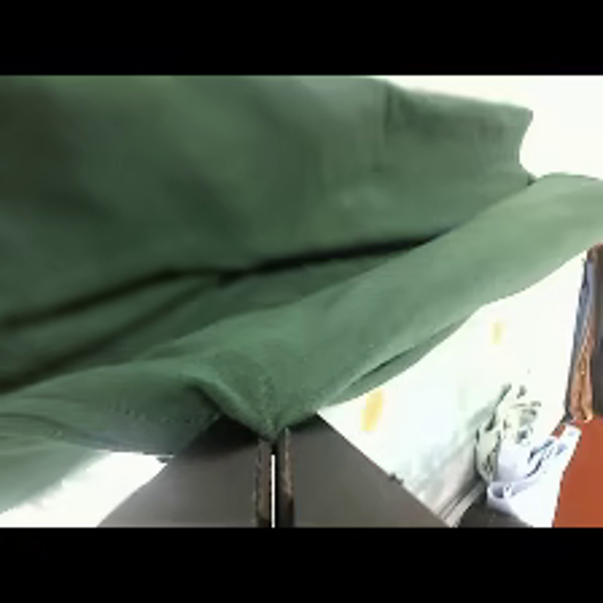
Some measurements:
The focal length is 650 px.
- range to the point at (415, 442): 620 mm
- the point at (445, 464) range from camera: 697 mm
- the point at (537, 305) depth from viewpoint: 884 mm
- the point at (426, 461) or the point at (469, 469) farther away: The point at (469, 469)
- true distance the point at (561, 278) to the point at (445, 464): 425 mm
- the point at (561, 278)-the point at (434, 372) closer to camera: The point at (434, 372)
